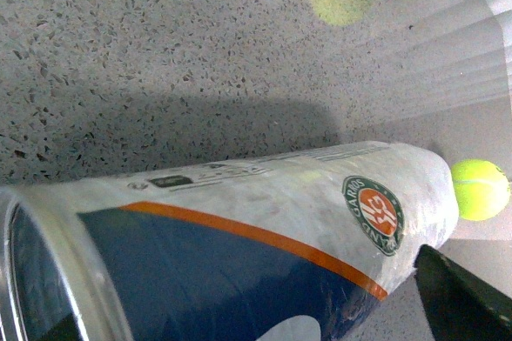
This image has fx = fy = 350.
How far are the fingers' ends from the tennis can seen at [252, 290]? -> 1.0in in a straight line.
